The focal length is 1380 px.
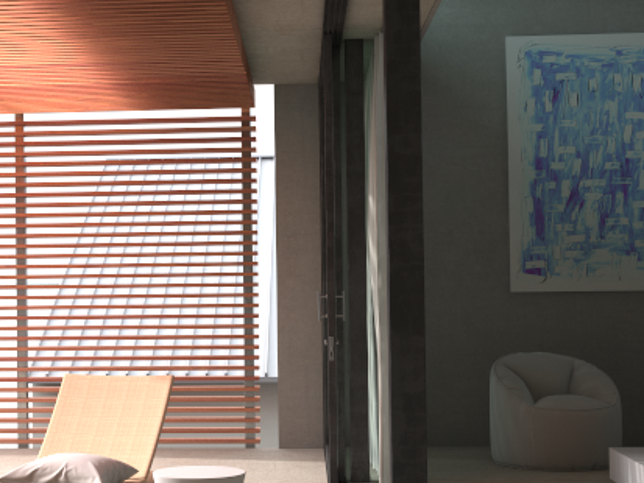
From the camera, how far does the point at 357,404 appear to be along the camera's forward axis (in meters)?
9.19

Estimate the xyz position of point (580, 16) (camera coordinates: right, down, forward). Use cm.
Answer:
(205, -180, 1133)

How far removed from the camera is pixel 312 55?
32.4ft

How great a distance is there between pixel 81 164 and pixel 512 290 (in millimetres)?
3645

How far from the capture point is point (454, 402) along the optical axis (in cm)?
1124

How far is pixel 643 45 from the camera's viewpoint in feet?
37.1

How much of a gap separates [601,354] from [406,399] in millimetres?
6716

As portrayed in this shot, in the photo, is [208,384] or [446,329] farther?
[208,384]

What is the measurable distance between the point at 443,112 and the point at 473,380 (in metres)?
2.17

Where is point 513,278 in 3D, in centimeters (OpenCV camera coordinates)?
(152, 29, 1124)

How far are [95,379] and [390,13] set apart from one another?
3.86 metres

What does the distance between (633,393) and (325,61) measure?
13.8 feet

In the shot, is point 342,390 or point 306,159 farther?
point 306,159

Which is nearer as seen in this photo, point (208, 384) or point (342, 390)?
point (342, 390)

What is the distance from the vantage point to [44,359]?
11249 millimetres

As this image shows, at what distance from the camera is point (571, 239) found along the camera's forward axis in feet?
36.9

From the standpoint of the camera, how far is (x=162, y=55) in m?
8.54

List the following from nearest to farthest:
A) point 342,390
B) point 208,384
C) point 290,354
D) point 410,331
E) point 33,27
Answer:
point 410,331, point 33,27, point 342,390, point 290,354, point 208,384

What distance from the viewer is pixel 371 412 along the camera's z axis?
32.5ft

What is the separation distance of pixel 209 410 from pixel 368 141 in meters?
2.71

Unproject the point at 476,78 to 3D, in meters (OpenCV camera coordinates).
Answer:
(1.23, -1.31, 11.31)

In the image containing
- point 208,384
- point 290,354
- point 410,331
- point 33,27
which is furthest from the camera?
point 208,384

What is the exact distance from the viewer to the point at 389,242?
4847mm
